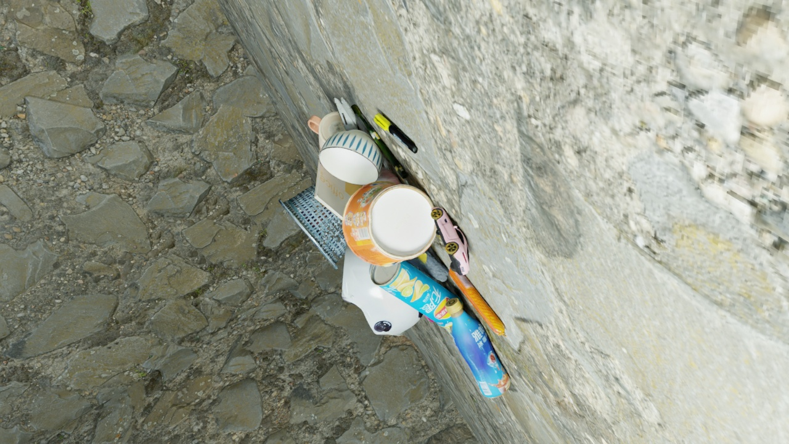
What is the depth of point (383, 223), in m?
0.89
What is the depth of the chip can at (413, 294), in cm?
109.1
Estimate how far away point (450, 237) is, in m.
0.84
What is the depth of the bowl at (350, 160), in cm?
103.5
